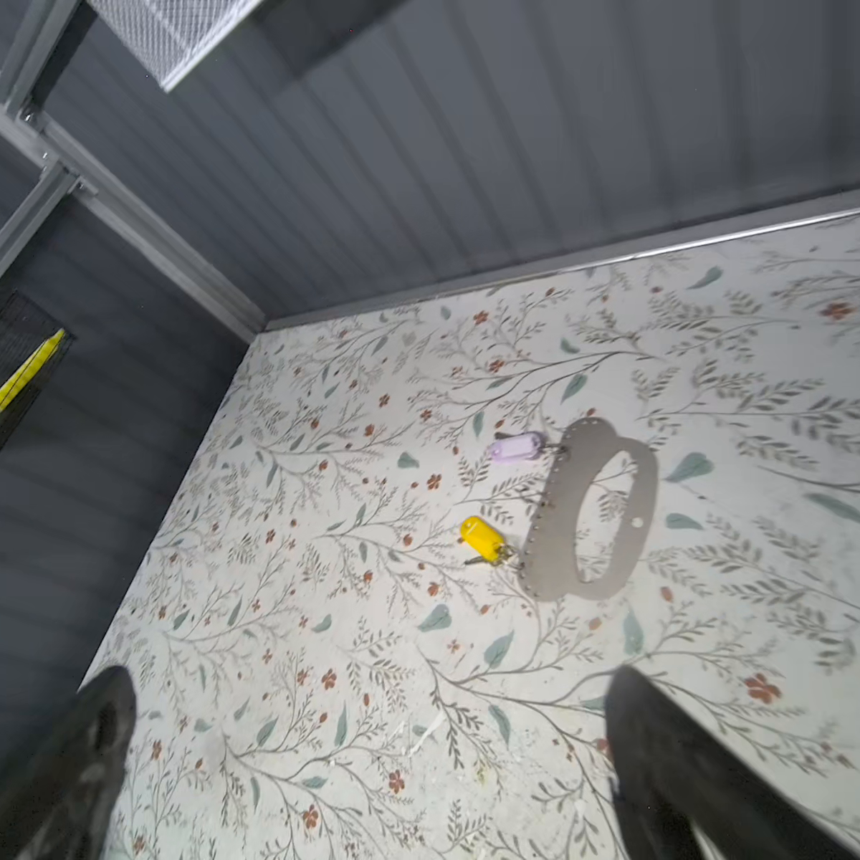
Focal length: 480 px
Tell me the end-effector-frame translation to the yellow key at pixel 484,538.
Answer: Right 9.1 cm; down 18.0 cm; forward 26.8 cm.
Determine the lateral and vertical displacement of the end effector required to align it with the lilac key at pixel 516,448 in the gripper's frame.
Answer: Right 12.7 cm; down 13.1 cm.
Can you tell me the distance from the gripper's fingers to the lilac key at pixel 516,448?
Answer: 37.4 cm.
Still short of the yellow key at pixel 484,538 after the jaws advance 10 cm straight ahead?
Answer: Yes.
